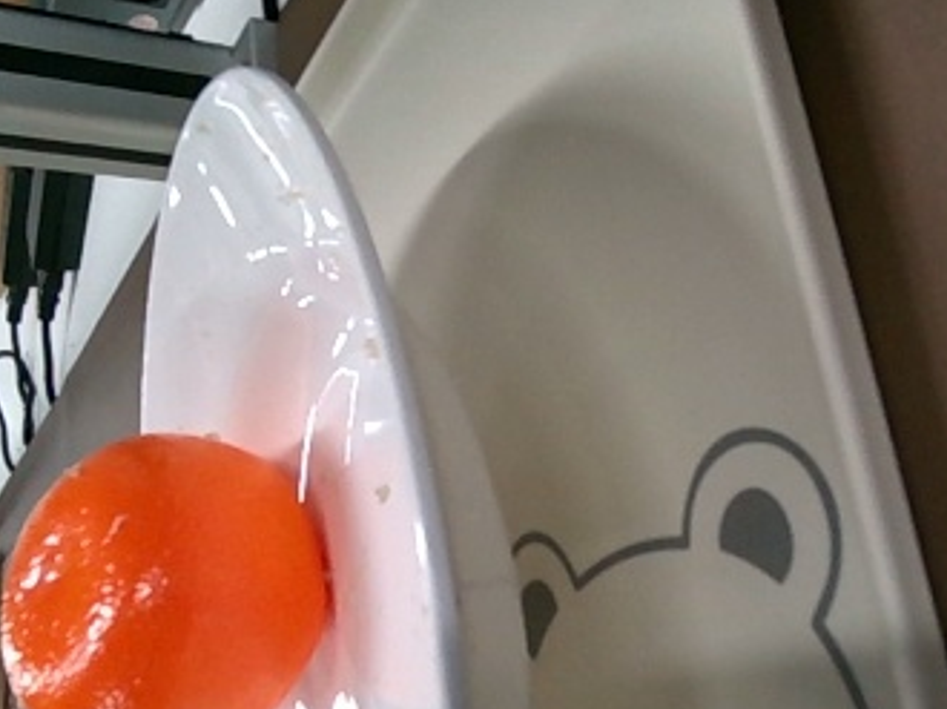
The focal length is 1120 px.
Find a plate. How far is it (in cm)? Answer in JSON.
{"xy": [265, 282], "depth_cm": 24.9}
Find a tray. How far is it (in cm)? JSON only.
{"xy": [627, 136], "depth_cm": 20.9}
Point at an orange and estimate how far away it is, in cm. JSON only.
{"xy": [167, 601], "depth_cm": 23.1}
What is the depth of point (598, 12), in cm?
21.7
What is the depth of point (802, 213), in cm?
15.8
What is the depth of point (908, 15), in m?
0.156
